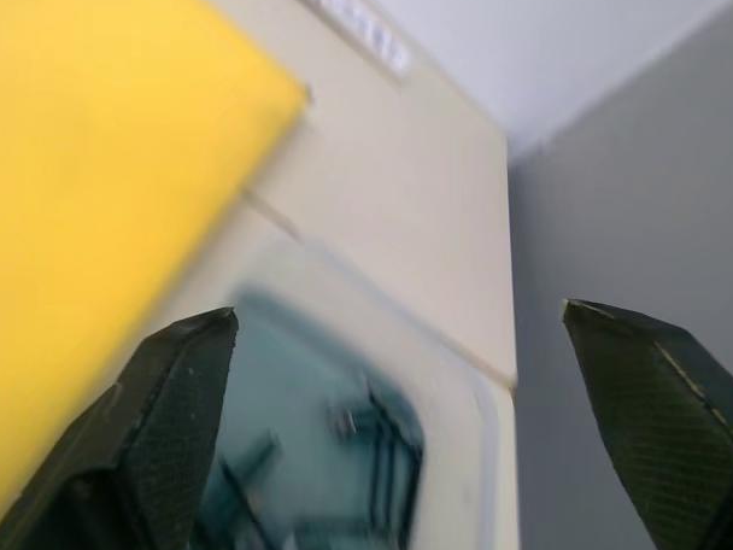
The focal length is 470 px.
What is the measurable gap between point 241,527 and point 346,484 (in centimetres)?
5.3

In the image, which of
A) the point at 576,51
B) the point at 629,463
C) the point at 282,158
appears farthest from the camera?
the point at 576,51

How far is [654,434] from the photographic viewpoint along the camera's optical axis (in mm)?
72

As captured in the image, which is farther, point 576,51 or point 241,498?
point 576,51

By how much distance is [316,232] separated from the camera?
0.953ft

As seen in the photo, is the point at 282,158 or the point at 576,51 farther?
the point at 576,51

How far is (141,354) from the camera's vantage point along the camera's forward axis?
73mm

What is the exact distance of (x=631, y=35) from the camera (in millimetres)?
516

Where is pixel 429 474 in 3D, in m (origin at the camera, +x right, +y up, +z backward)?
(0.032, -0.102, -0.239)

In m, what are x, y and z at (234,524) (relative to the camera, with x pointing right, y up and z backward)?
(-0.047, -0.089, -0.166)

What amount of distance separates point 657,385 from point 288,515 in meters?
0.153

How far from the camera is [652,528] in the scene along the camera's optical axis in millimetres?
73

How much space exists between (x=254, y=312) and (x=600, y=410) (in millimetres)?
162

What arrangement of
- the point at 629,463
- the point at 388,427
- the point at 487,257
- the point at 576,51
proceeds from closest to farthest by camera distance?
the point at 629,463, the point at 388,427, the point at 487,257, the point at 576,51

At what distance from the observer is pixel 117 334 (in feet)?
0.567

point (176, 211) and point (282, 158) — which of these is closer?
point (176, 211)

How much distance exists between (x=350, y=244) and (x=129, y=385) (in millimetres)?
247

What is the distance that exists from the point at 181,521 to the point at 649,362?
7.7 centimetres

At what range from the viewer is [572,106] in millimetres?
582

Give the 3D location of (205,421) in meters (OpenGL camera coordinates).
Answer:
(-0.029, -0.026, -0.082)

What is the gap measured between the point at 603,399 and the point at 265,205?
215 mm

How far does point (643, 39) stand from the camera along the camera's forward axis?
51.5cm

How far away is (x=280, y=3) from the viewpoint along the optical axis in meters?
0.412
